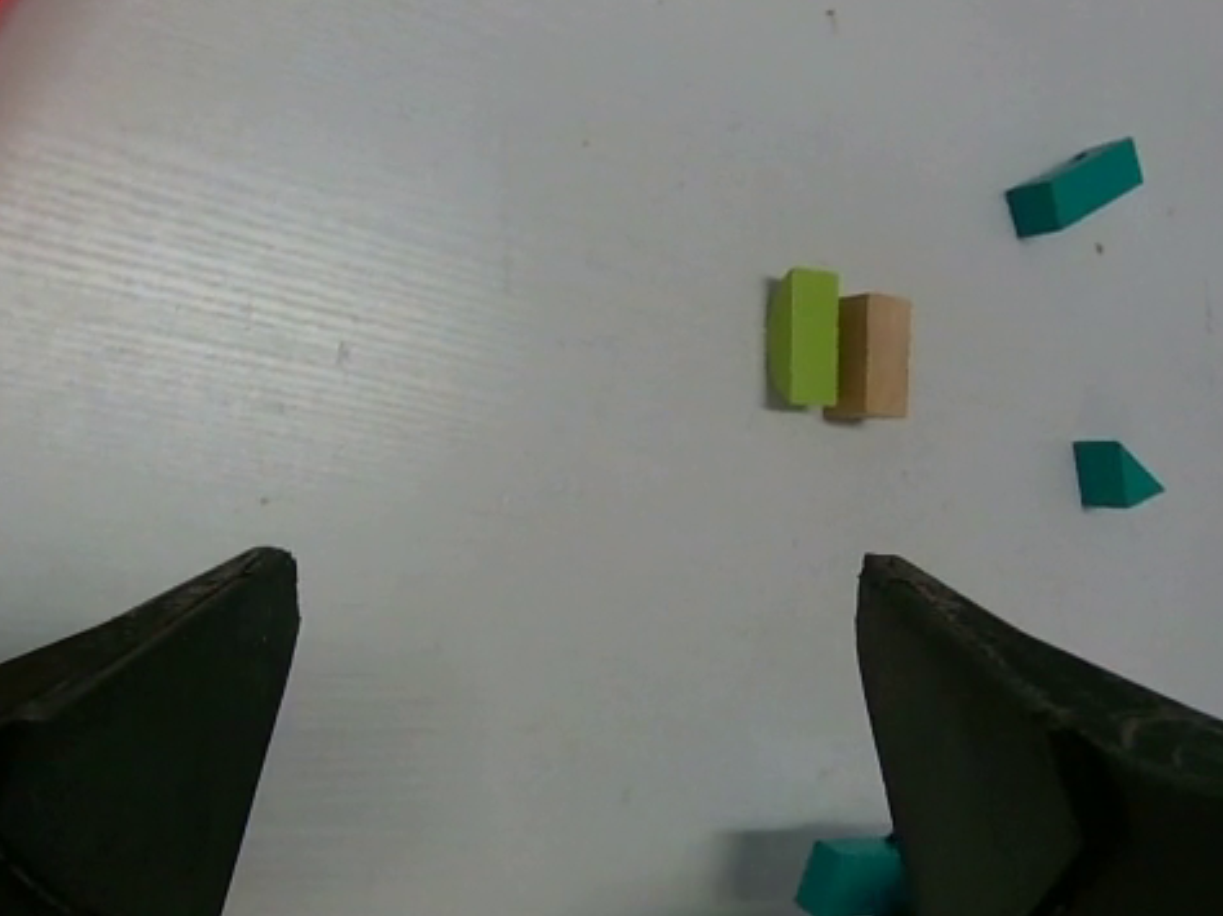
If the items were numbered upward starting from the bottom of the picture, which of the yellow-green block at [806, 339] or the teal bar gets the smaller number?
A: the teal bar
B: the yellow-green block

B

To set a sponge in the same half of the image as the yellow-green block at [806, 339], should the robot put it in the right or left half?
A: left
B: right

B

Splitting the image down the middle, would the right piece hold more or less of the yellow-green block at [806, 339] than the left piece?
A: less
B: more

B

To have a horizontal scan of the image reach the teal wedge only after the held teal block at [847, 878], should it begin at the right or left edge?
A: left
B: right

A

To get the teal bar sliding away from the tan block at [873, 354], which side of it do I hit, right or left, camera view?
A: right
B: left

B

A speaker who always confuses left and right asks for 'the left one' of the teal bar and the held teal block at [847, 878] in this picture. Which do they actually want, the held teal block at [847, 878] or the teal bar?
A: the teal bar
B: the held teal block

A

